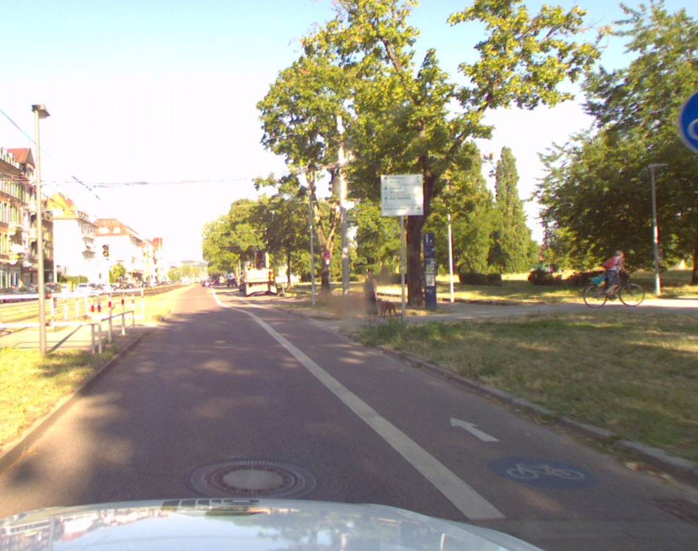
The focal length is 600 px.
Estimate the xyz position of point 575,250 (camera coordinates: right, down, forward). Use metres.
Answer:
(9.88, -1.15, 31.32)

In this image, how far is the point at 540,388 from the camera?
8.13m

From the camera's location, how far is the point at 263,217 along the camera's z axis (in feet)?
192

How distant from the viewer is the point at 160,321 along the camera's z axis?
19958 millimetres

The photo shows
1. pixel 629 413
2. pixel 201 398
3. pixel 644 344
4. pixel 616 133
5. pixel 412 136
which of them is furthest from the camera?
pixel 616 133

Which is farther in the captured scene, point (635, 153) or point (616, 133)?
point (616, 133)

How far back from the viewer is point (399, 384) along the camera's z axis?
352 inches

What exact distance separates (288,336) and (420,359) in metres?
5.54

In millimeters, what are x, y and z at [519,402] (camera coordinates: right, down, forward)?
(1819, 1446, 7632)

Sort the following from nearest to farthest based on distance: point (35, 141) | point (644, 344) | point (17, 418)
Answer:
point (17, 418) < point (35, 141) < point (644, 344)

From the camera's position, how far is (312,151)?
25.3m

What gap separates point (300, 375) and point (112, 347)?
3.75 meters

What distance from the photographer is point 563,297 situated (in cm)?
2482

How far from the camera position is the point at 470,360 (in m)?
10.4

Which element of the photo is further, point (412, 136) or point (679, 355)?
point (412, 136)

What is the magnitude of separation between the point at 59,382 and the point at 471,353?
22.7 feet

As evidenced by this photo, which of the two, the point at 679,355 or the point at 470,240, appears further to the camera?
the point at 470,240

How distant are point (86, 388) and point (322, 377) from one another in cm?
362

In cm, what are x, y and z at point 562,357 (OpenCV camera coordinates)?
(309, 126, 1039)

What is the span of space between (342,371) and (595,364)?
3.56m

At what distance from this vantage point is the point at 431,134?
67.9 ft

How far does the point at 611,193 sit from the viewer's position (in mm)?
31626

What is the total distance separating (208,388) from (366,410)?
2.37m
